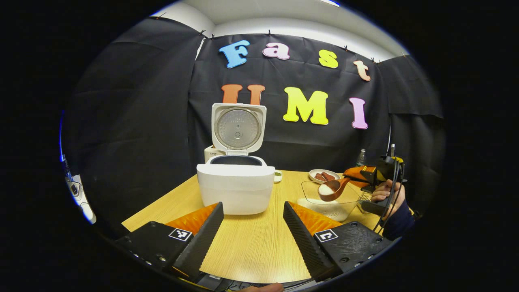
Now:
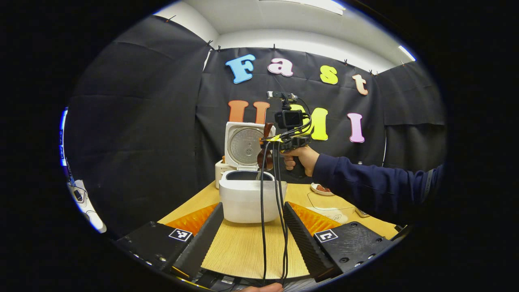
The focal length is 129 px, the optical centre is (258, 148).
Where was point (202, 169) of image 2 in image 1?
[196, 156]
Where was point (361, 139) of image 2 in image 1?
[364, 126]
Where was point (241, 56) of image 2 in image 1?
[234, 43]
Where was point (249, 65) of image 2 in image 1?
[243, 50]
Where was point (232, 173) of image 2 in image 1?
[219, 158]
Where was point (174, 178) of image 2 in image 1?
[167, 166]
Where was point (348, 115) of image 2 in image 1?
[350, 99]
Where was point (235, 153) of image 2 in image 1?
[223, 136]
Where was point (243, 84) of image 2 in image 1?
[237, 68]
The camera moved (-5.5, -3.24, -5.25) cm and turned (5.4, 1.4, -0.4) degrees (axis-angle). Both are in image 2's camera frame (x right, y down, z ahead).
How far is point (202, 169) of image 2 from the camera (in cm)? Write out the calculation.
In image 1: (196, 156)
Lens distortion: too large to triangulate
Depth by eye ≈ 91.7 cm
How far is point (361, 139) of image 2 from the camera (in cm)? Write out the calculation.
In image 1: (364, 126)
Lens distortion: too large to triangulate
Depth by eye ≈ 82.0 cm
